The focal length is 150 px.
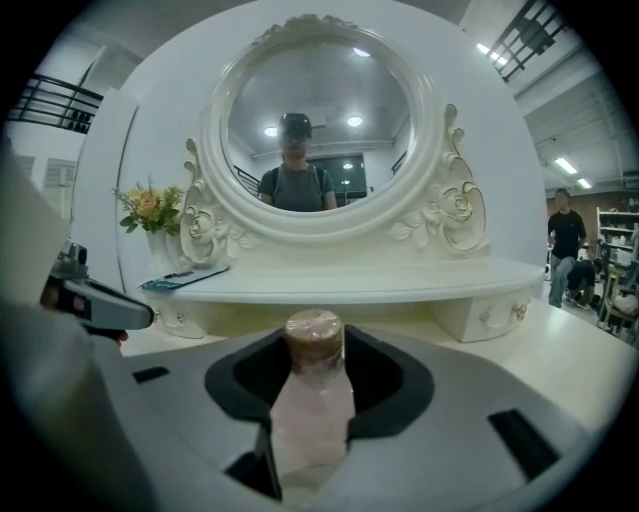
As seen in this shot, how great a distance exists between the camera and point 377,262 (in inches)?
9.56

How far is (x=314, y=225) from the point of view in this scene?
237mm

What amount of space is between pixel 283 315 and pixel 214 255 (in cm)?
19.0

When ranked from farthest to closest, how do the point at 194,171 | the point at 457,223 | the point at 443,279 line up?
the point at 194,171 > the point at 457,223 > the point at 443,279

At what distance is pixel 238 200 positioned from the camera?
245 millimetres

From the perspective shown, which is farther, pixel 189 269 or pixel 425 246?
pixel 189 269

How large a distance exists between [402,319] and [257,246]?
0.287 m

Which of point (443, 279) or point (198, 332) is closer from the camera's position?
point (443, 279)

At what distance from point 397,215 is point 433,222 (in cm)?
6.8

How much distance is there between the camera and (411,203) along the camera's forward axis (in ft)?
0.713

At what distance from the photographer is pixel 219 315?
224 mm

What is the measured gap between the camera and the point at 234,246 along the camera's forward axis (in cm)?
27.4

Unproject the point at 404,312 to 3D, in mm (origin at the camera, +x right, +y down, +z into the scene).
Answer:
(147, 101, 231)

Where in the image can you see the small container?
[313,400]

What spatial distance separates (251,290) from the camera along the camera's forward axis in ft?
0.546

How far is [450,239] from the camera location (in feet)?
0.708

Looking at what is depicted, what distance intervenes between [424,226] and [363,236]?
0.355 ft

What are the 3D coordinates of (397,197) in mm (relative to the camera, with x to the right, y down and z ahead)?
(124, -90, 215)
